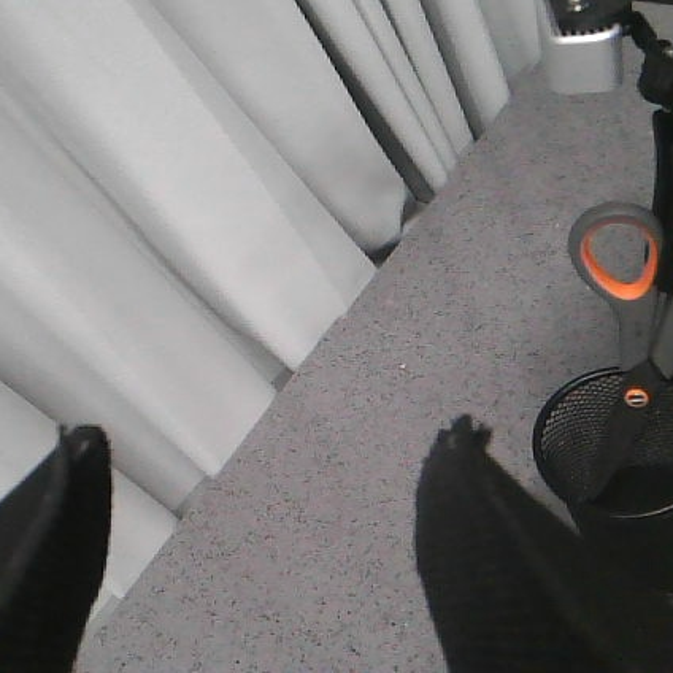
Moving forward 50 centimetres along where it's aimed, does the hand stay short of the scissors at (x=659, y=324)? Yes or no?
No
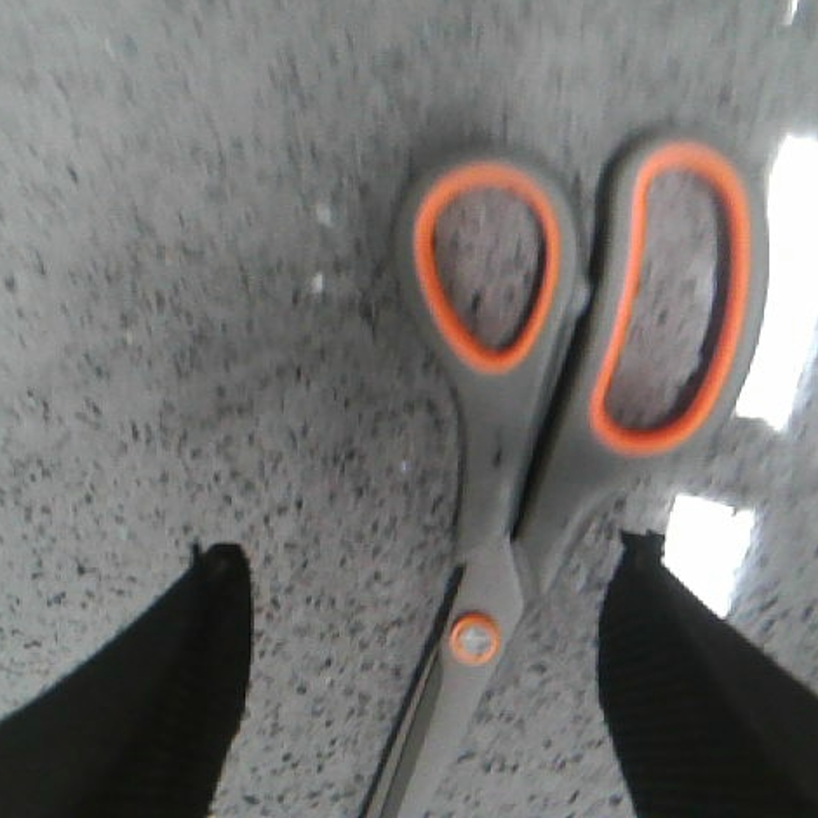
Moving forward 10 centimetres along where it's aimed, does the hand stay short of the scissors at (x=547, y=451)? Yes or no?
No
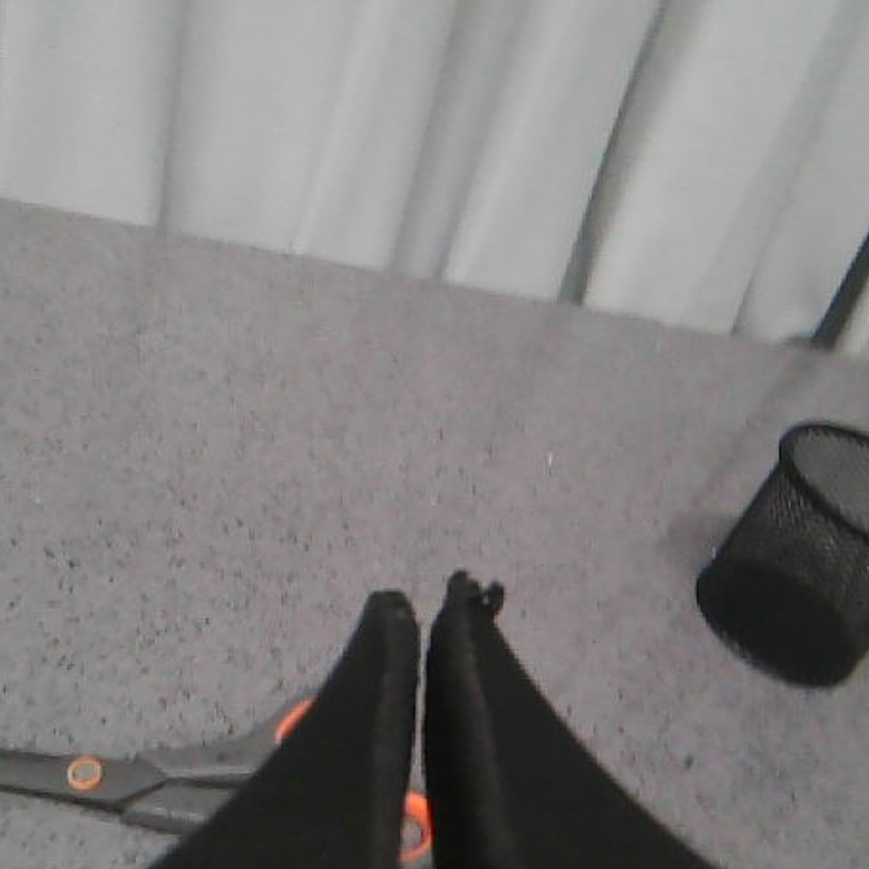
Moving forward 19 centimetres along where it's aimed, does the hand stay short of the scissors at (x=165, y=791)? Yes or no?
No
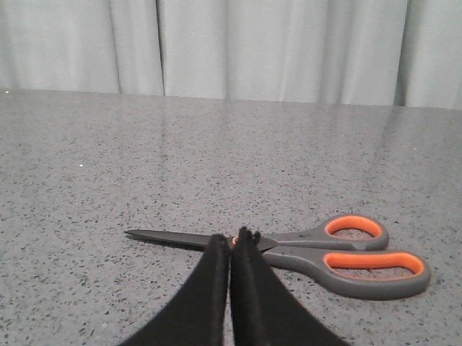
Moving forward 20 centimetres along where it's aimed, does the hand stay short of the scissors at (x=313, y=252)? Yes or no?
No
